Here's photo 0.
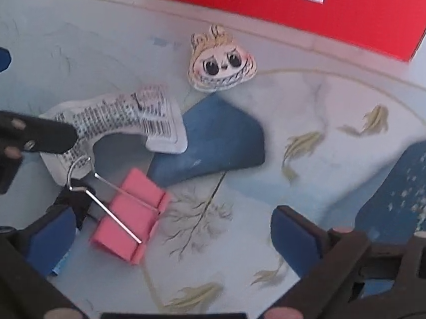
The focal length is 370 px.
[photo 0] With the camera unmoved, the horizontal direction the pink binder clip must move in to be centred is right.
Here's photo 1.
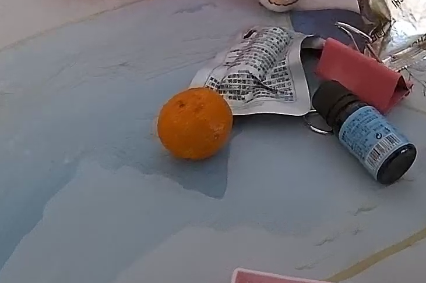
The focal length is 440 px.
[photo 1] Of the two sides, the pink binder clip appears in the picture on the right.
